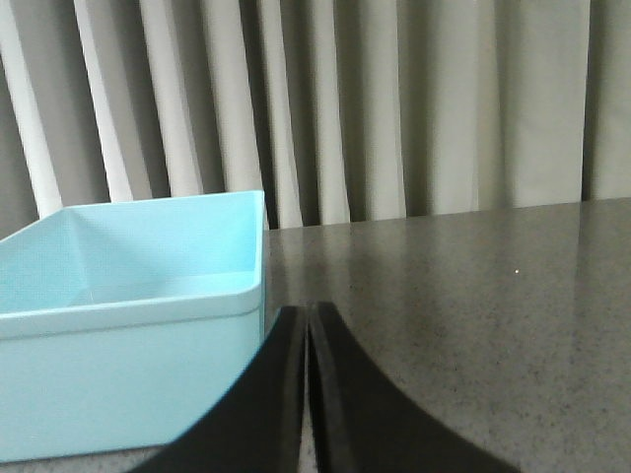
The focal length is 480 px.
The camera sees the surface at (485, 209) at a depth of 80 centimeters.
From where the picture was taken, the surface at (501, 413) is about 32 centimeters away.
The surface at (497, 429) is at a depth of 30 centimeters.
